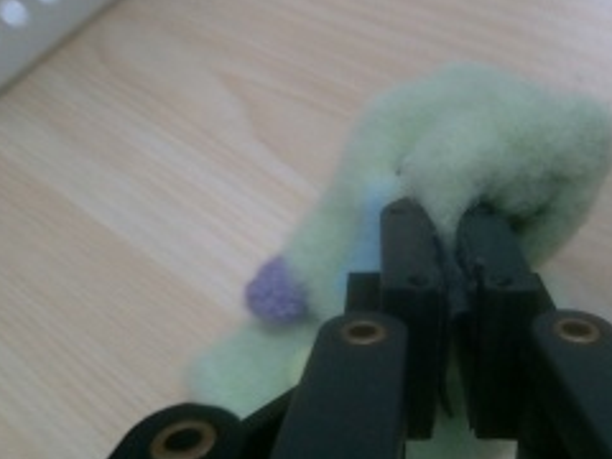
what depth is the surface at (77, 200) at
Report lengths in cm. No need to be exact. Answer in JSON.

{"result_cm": 19}

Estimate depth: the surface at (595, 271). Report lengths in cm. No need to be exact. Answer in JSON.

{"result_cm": 14}

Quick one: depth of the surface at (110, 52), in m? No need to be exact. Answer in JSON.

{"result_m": 0.23}

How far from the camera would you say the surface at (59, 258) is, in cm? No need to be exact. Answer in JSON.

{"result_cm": 18}

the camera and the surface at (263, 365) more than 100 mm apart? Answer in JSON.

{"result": true}

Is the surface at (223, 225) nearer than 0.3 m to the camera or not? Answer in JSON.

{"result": true}

